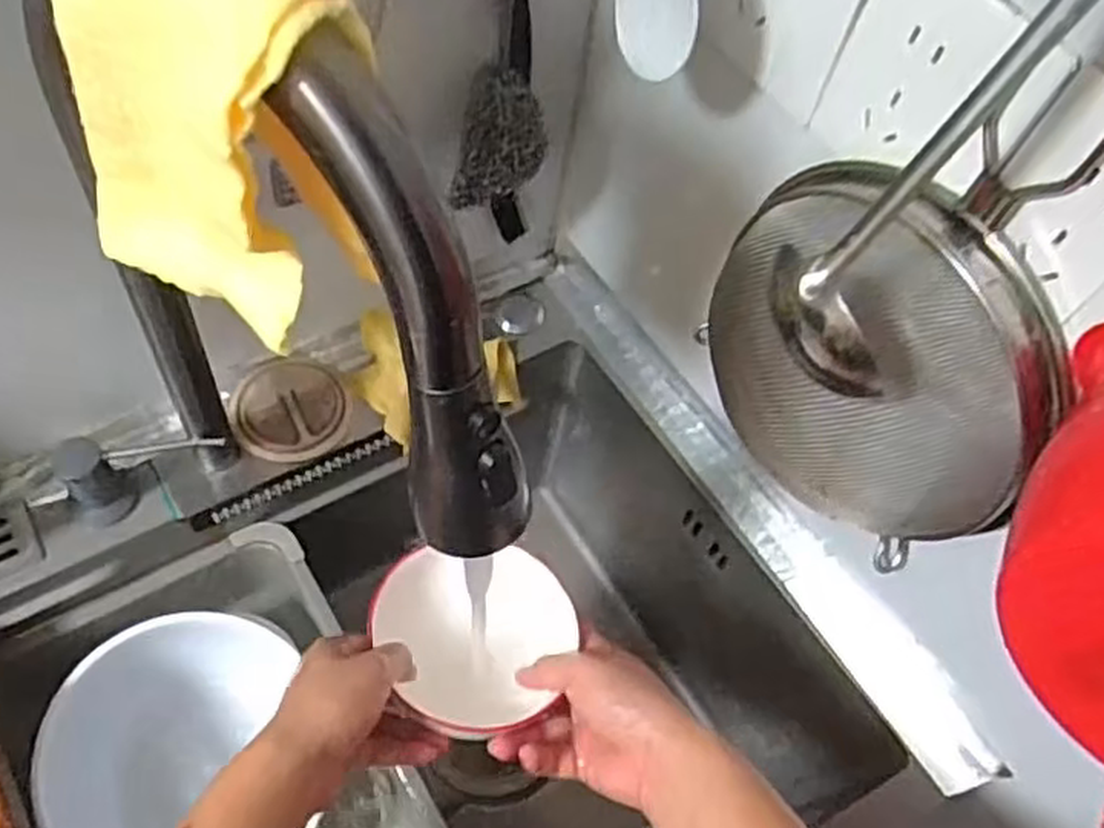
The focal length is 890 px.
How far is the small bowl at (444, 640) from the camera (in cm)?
50.4
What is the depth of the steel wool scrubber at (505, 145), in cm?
50.6
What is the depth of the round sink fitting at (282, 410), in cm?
60.1
